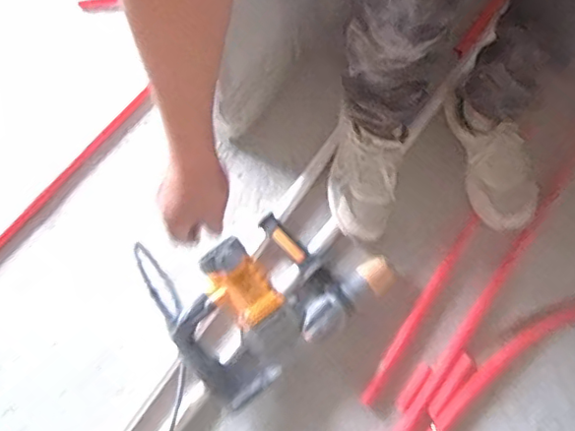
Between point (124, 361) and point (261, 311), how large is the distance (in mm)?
277

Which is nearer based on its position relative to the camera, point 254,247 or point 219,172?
point 219,172

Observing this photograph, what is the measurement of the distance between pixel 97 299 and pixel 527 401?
2.488 ft

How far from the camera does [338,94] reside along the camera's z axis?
1135 mm

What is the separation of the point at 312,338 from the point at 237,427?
0.655 ft

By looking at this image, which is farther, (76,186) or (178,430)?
(76,186)

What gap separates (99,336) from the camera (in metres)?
1.04

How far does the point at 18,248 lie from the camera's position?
107.0cm

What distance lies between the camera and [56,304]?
3.437 ft

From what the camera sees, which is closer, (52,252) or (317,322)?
(317,322)

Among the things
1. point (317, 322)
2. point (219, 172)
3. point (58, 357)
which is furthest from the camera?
point (58, 357)

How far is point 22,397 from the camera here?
1006 millimetres

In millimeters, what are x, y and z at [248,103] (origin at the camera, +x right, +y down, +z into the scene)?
(-71, -205, 1073)

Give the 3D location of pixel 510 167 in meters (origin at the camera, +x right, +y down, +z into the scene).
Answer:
(0.375, -0.080, 0.985)

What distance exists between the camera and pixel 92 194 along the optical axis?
1.11 metres

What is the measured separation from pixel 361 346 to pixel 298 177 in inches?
12.92

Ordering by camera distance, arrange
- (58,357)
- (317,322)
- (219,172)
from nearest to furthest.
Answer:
(219,172)
(317,322)
(58,357)

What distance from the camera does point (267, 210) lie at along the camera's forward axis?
3.537 feet

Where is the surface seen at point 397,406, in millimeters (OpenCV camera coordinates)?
(179, 312, 952)

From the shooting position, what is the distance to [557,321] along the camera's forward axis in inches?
39.28

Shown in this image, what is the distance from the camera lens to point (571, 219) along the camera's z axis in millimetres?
1098

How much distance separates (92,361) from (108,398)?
7.4cm

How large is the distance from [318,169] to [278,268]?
0.20 m
